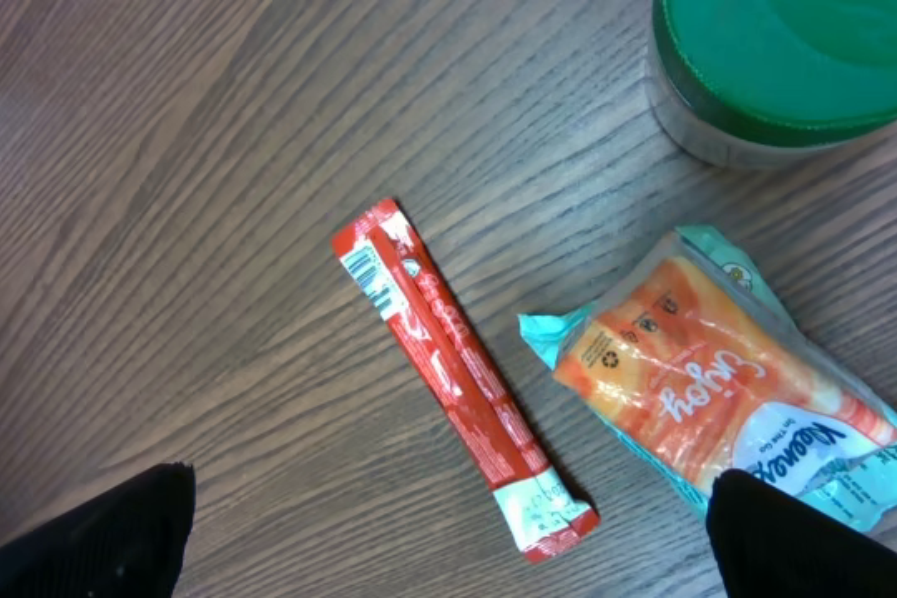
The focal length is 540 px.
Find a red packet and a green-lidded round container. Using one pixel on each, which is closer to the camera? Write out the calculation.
Red packet: pixel (379, 248), depth ≈ 22.0 cm
Green-lidded round container: pixel (784, 73), depth ≈ 10.5 cm
Depths: 10.5 < 22.0
Closer: green-lidded round container
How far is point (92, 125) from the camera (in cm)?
27.1
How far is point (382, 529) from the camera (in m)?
0.248
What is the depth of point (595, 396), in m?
0.156
